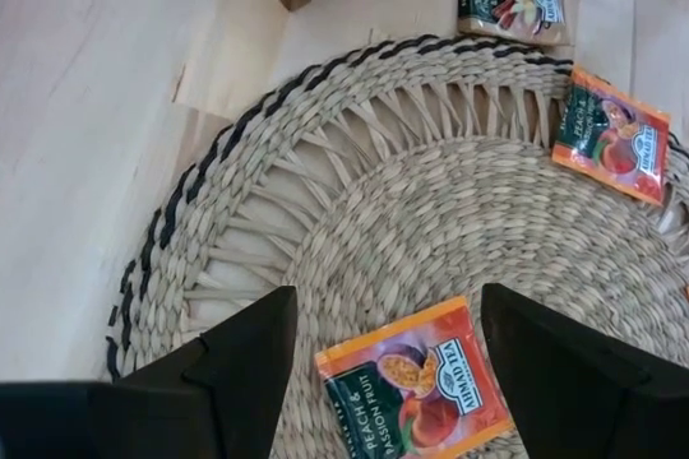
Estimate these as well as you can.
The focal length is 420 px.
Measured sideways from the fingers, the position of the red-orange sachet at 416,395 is 17 mm to the right.
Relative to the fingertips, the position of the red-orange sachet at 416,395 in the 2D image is lower.
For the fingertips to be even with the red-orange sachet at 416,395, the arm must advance 50 mm.
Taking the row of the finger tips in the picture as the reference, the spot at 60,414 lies below it.
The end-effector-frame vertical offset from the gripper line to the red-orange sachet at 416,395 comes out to 74 mm down.
